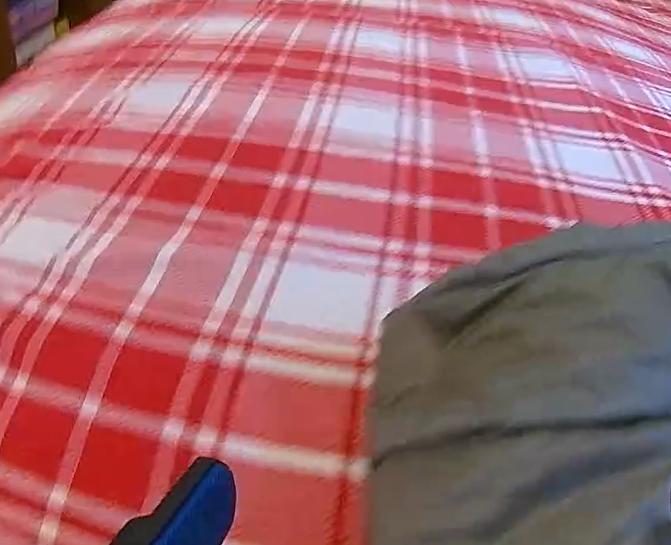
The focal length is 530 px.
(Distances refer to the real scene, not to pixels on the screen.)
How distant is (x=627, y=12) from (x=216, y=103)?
2.546ft

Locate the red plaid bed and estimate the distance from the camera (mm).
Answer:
[278, 199], 293 mm

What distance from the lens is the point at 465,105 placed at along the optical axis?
0.39 meters

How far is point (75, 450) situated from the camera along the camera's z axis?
0.591 feet

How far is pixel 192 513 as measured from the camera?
96 mm

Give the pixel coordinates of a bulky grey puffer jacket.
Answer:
(618, 446)

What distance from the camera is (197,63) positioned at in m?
0.43

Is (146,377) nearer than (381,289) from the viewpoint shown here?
Yes

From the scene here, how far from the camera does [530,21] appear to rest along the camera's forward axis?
0.58 m

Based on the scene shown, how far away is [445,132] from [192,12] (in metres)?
0.38

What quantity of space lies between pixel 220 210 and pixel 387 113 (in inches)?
6.12

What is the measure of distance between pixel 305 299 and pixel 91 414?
0.359ft

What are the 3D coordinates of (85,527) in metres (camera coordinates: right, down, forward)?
(-0.096, 0.087, 0.158)

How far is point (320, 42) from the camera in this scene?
47.3 cm

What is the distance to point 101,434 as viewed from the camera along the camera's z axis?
18.6 centimetres

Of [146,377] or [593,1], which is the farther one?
[593,1]

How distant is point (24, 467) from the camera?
0.565ft

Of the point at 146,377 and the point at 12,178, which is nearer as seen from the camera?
the point at 146,377

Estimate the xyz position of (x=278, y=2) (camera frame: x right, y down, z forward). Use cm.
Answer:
(-8.3, -32.2, 57.2)
